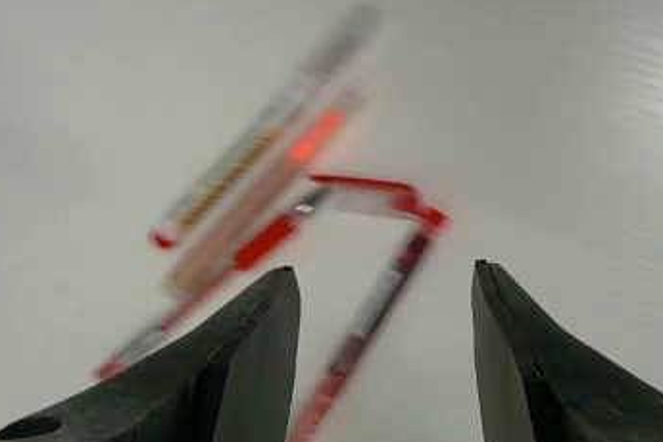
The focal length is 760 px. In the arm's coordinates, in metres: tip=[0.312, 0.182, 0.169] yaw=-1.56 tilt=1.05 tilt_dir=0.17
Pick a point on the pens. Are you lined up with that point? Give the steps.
Pens: pixel (296, 200)
Going straight down, the gripper lands at: (504, 291)
Gap right in the picture: about -0.086 m
Gap up in the picture: about 0.039 m
Picture right, in the arm's axes = (cos(yaw), sin(yaw)) = (cos(-1.56), sin(-1.56)) = (0.011, -1.000)
Picture up, in the arm's axes = (-sin(yaw), cos(yaw)) = (1.000, 0.011)
Move = gap right * picture right + gap up * picture up = -0.086 * (0.011, -1.000) + 0.039 * (1.000, 0.011) = (0.038, 0.086) m
Target = tip + move = (0.312, 0.182) + (0.038, 0.086) = (0.350, 0.268) m
Distance to move = sqrt(0.038^2 + 0.086^2) = 0.094 m
Lined up (within 0.02 m)? 0.094 >= 0.02, so no
